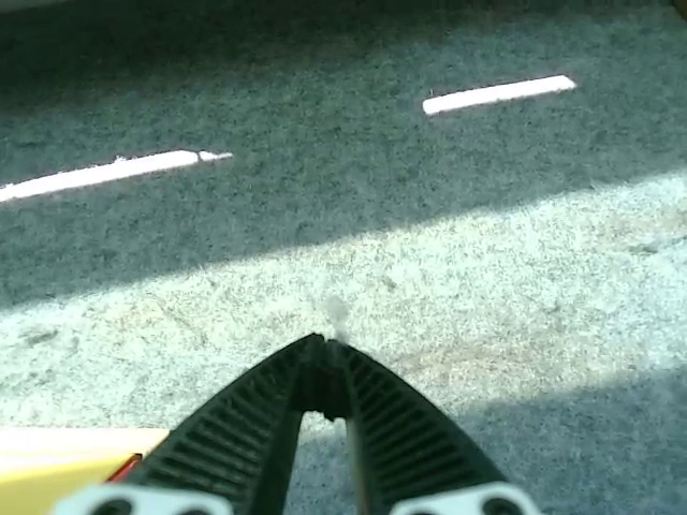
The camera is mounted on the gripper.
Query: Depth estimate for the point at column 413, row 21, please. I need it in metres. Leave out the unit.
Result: 0.310
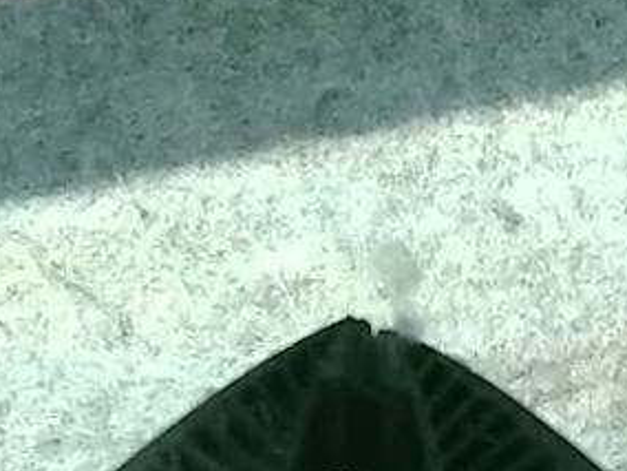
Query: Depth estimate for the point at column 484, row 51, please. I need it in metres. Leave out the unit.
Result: 0.243
